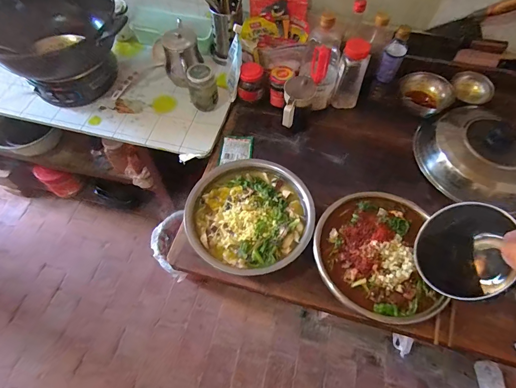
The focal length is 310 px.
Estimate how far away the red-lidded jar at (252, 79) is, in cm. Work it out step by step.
Edges: (252, 61), (249, 102)
Real size: about 12.4 cm
Apparent size = sqrt((252 - 249)^2 + (102 - 61)^2) = 41 px
Depth = focal length * real size / apparent size = 310 * 12.4 / 41 = 93.8 cm
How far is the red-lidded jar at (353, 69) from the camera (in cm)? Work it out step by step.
Edges: (361, 37), (340, 109)
Real size: about 21.9 cm
Apparent size = sqrt((361 - 340)^2 + (109 - 37)^2) = 75 px
Depth = focal length * real size / apparent size = 310 * 21.9 / 75 = 90.5 cm
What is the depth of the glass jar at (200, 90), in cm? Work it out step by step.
Edges: (198, 63), (207, 111)
Real size: about 14.3 cm
Apparent size = sqrt((207 - 198)^2 + (111 - 63)^2) = 49 px
Depth = focal length * real size / apparent size = 310 * 14.3 / 49 = 90.5 cm
